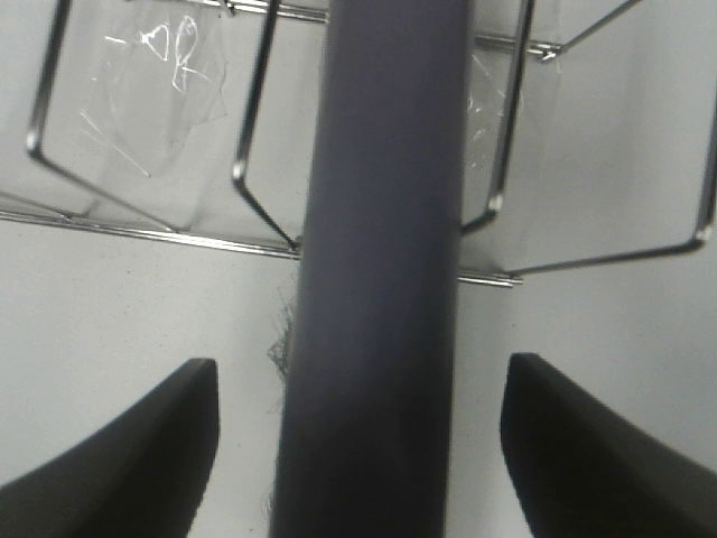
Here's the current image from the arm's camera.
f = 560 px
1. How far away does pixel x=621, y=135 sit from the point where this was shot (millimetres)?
194mm.
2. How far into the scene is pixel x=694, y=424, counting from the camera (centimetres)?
19.1cm.
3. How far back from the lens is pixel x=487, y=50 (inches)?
7.6in.
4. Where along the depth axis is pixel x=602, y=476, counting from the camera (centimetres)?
7.6cm.
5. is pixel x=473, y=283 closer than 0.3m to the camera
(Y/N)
Y.
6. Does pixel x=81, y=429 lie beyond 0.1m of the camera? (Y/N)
Y.
